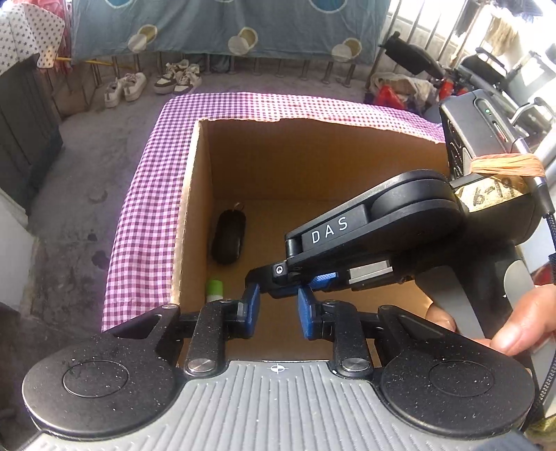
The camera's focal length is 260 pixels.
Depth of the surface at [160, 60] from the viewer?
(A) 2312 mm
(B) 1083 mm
B
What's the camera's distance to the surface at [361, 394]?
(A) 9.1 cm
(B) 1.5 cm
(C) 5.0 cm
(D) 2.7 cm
C
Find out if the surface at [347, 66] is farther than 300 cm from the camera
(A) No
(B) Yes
A
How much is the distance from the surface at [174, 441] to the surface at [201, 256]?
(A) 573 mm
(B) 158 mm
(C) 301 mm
B
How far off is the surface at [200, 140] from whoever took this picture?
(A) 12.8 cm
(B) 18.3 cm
B
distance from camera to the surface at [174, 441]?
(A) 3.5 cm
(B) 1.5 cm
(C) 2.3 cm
A
